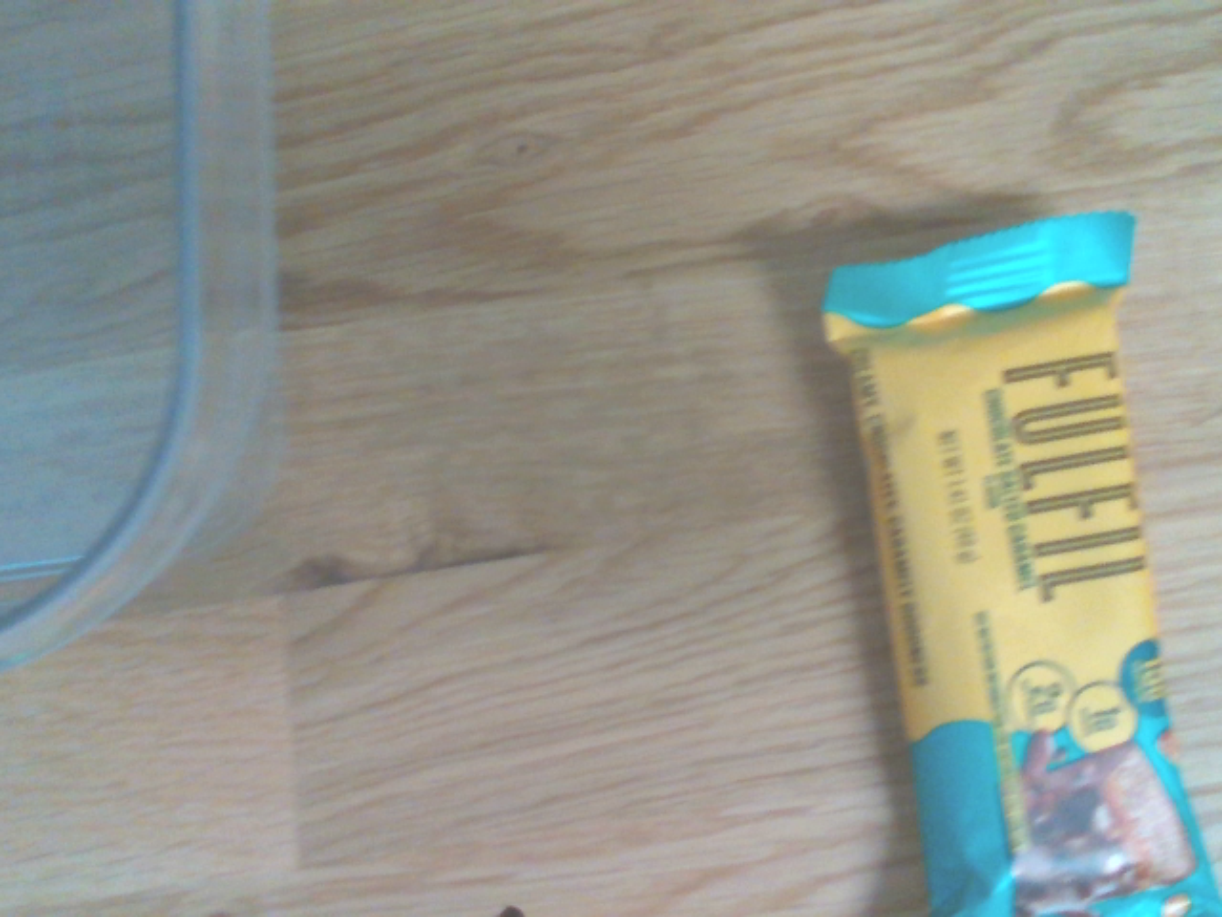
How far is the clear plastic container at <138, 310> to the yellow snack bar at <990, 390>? approx. 163 mm
